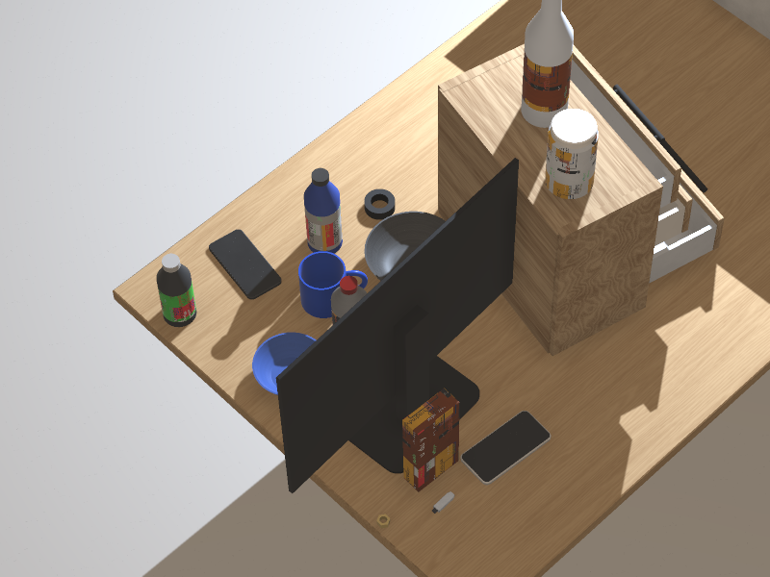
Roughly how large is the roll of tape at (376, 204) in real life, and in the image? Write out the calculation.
Physical size ≈ 5.5 cm
Endpoints: (364, 204), (395, 204)
Size in the image = 395 - 364 = 31 px
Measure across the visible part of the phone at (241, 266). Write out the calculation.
Physical size ≈ 6.8 cm
Endpoints: (230, 276), (259, 252)
Size in the image = sqrt((259 - 230)^2 + (276 - 252)^2) = 38 px
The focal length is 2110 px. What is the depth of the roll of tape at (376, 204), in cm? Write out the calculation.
Distance from the camera = focal length * physical size / size in the image = 2110 * 5.5 / 31 = 374.4 cm
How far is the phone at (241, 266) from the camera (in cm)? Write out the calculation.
Distance from the camera = focal length * physical size / size in the image = 2110 * 6.8 / 38 = 377.6 cm
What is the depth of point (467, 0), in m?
5.269
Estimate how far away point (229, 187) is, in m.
4.946
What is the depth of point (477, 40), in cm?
399.8
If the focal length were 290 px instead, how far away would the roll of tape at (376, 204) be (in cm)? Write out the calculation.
Distance from the camera = focal length * physical size / size in the image = 290 * 5.5 / 31 = 51.5 cm
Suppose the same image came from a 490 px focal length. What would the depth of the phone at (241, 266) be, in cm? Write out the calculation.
Distance from the camera = focal length * physical size / size in the image = 490 * 6.8 / 38 = 87.7 cm
